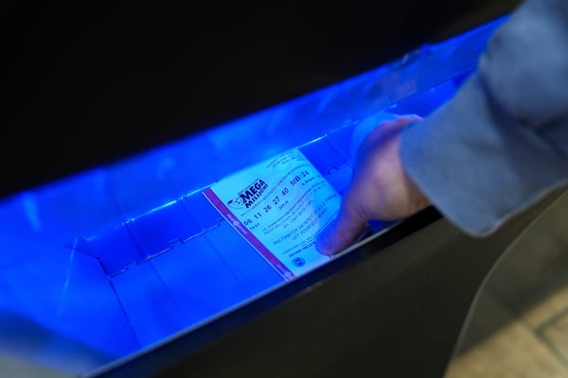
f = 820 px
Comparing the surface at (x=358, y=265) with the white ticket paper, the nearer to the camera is the surface at (x=358, y=265).
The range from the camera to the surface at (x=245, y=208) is five hundred forty-two millimetres.
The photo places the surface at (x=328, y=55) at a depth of three hundred ninety-three millimetres.
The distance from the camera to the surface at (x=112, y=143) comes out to three hundred sixty-three millimetres.
